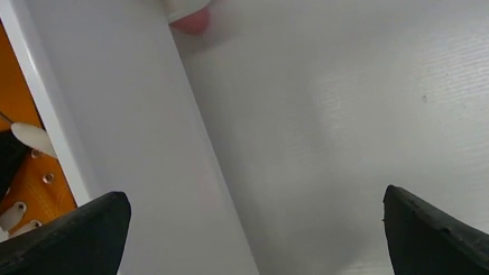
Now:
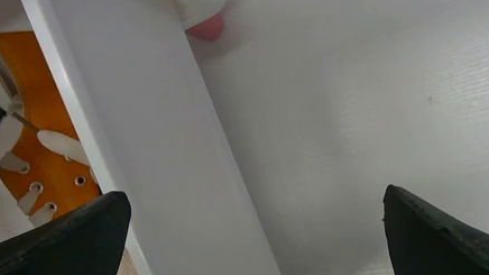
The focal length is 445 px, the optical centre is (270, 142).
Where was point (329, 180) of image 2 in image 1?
[318, 177]
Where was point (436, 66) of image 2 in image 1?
[431, 64]
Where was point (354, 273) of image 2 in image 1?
[342, 272]
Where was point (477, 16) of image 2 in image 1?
[474, 14]
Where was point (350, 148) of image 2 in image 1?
[341, 146]
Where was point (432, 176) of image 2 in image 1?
[423, 177]
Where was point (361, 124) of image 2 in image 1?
[353, 121]
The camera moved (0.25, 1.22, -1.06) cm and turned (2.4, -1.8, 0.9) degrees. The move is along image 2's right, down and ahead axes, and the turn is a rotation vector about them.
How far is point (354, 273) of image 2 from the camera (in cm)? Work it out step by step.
Match in image 1: (342, 272)
Lens distortion: small
Without the rotation = (342, 272) rotated by (-2.4, 1.8, -0.9) degrees = (360, 292)
Disparity in y = 292 − 273 = 19 px
Pixels from centre = 292 − 142 = 150 px
Depth = (focal length × move down − pixels from centre × move ahead) ÷ disparity = (445 × 1.22 − 150 × (-1.06)) ÷ 19 = (542.9 − (-159)) ÷ 19 = 701.9 ÷ 19 = 36.9 cm
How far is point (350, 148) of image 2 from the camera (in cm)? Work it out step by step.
Match in image 1: (341, 146)
Lens distortion: small
Without the rotation = (341, 146) rotated by (-2.4, 1.8, -0.9) degrees = (356, 163)
Disparity in y = 163 − 148 = 15 px
Pixels from centre = 163 − 142 = 21 px
Depth = (focal length × move down − pixels from centre × move ahead) ÷ disparity = (445 × 1.22 − 21 × (-1.06)) ÷ 15 = (542.9 − (-22.26)) ÷ 15 = 565.16 ÷ 15 = 37.7 cm
